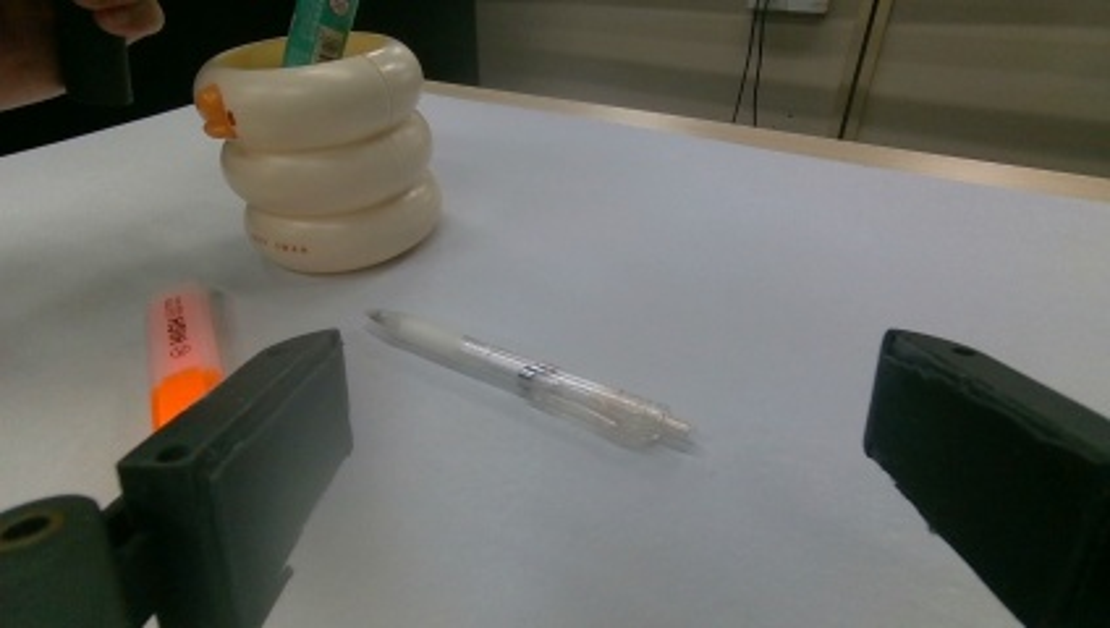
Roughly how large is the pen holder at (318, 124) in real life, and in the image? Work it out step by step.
True span ≈ 9.5 cm
Edge pixels: (223, 168), (430, 136)
Apparent span = √((430 − 223)² + (168 − 136)²) = 209 px
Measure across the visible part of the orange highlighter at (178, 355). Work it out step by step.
True span ≈ 2.7 cm
Edge pixels: (149, 357), (217, 353)
Apparent span = √((217 − 149)² + (357 − 353)²) = 68 px
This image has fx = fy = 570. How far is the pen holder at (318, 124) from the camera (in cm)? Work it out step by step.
Depth = focal length × true span ÷ apparent span = 570 × 9.5 ÷ 209 = 25.9 cm
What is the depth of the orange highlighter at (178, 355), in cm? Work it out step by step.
Depth = focal length × true span ÷ apparent span = 570 × 2.7 ÷ 68 = 22.6 cm
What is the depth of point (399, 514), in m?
0.17
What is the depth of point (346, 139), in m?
0.25
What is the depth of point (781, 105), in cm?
139.4
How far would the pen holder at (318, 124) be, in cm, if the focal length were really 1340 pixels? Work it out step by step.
Depth = focal length × true span ÷ apparent span = 1340 × 9.5 ÷ 209 = 60.9 cm
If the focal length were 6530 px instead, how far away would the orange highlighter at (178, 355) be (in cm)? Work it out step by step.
Depth = focal length × true span ÷ apparent span = 6530 × 2.7 ÷ 68 = 259.3 cm
